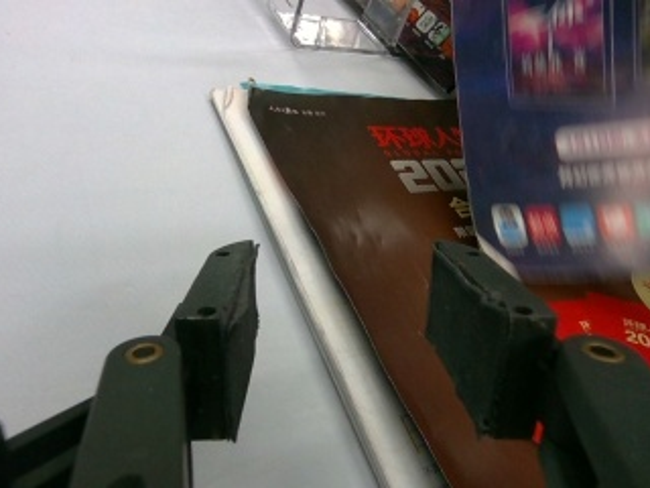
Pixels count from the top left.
(1) how much further back is the spot at pixel (x=417, y=194) compared to the brown magazine at (x=364, y=234)
Solution: approx. 0.031 metres
(2) Work out how far the purple magazine at (x=610, y=133) is from the camera's viewpoint.
Solution: approx. 0.193 metres
(3) Say which is more distant from the camera: the spot at pixel (x=537, y=281) or the spot at pixel (x=326, y=401).
Solution: the spot at pixel (x=537, y=281)
(4) distance from camera to the spot at pixel (x=541, y=371)?
Solution: approx. 0.072 metres
(5) What is the distance between the camera and the spot at pixel (x=449, y=232)?
Solution: approx. 0.206 metres
